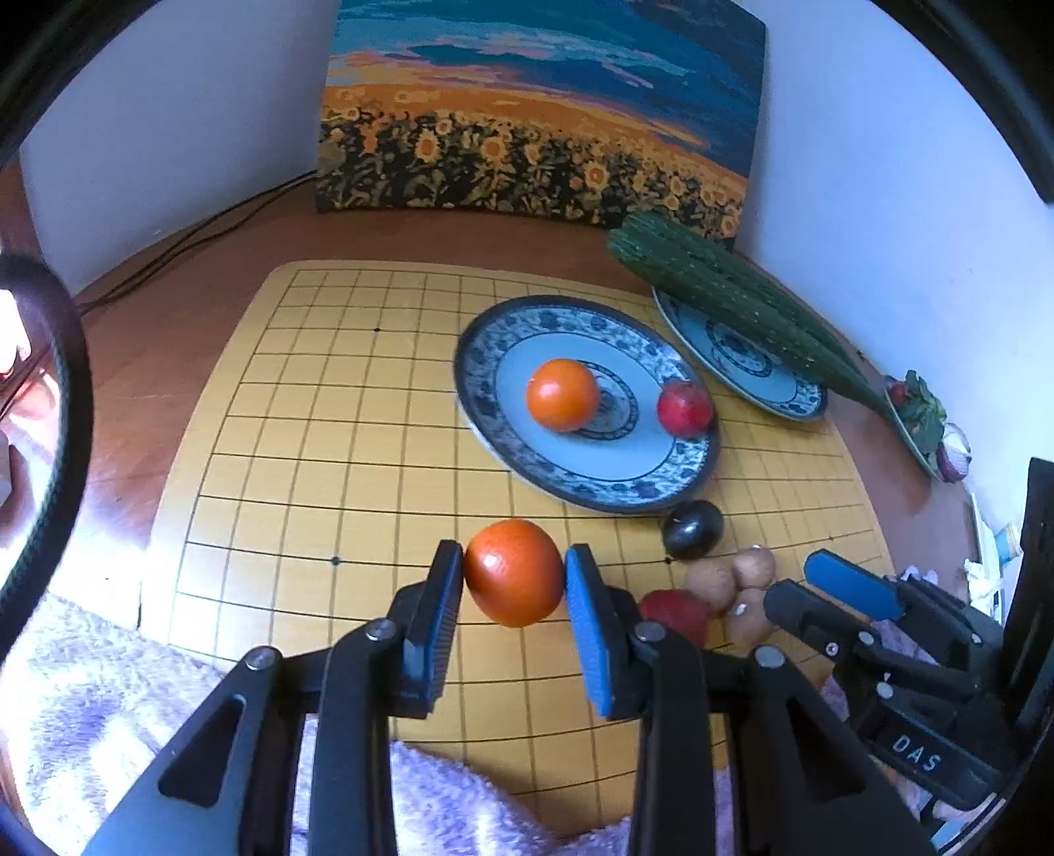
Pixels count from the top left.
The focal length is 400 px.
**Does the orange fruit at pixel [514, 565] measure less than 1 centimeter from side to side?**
No.

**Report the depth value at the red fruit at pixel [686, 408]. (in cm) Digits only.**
18.7

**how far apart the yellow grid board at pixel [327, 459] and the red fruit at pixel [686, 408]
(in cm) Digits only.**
17.0

